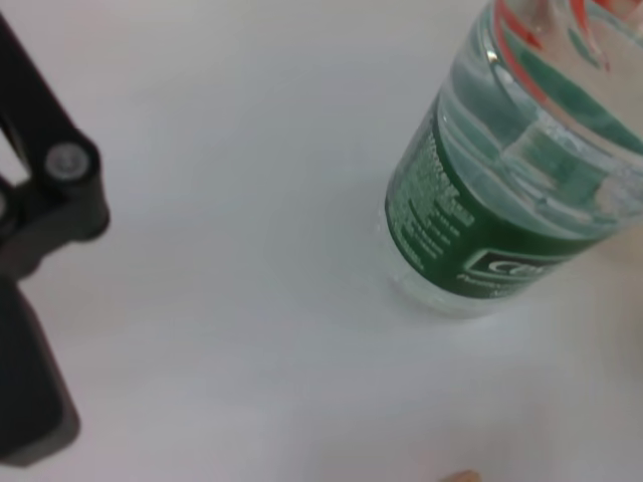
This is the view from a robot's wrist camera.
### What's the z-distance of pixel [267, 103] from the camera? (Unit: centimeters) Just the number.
23.9

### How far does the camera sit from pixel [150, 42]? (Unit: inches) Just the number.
9.5

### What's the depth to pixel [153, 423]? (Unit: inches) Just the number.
7.5

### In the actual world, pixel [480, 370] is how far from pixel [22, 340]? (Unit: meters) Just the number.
0.177

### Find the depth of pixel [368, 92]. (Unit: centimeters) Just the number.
24.9

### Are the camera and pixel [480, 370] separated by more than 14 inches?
No

